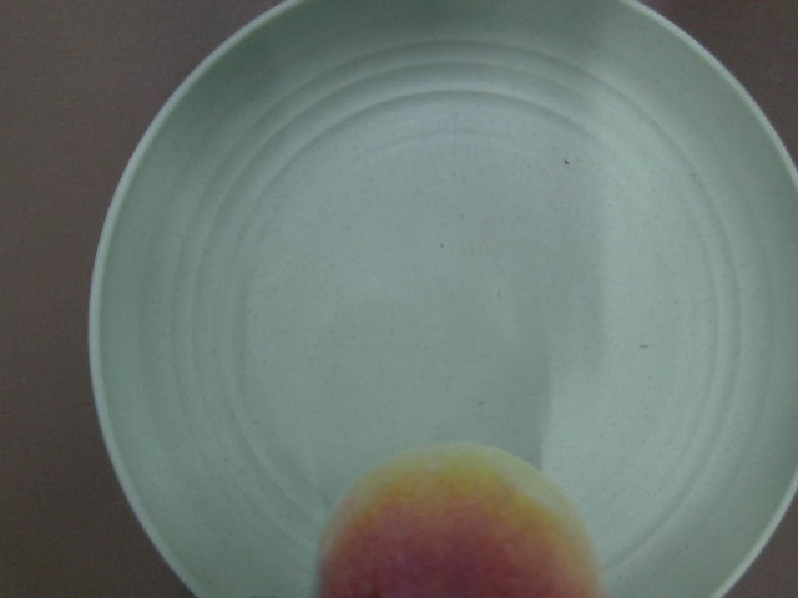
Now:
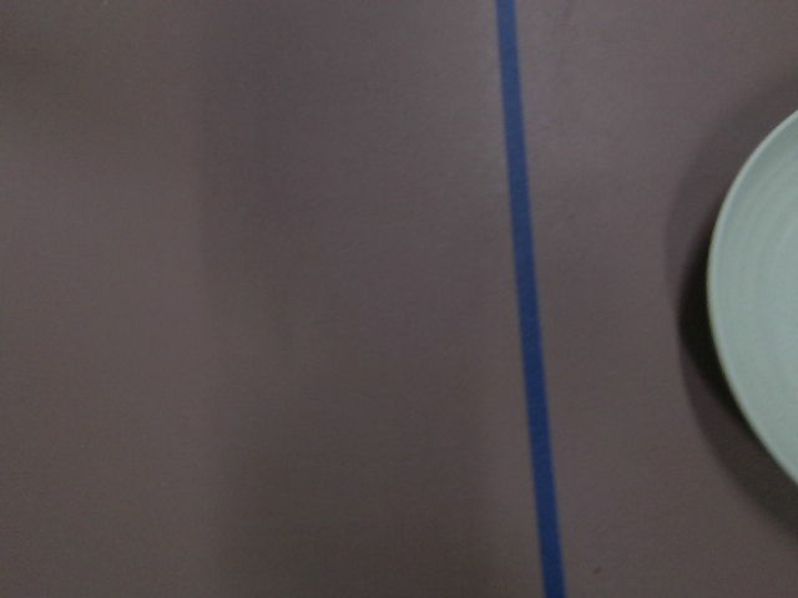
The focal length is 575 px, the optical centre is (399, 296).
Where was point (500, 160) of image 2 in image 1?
out of view
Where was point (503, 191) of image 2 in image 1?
out of view
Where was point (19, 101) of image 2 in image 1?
out of view
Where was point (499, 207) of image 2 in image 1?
out of view
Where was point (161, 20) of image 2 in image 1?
out of view
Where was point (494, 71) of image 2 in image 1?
out of view
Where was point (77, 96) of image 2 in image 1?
out of view
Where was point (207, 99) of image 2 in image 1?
out of view
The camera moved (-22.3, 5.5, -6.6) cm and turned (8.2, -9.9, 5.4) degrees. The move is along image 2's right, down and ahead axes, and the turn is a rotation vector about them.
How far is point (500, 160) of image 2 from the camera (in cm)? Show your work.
Same point in image 1: out of view, so can't triangulate
Depth by eye ≈ 29.4 cm
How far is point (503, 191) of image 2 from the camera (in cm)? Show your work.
Same point in image 1: out of view, so can't triangulate
Depth by eye ≈ 29.2 cm
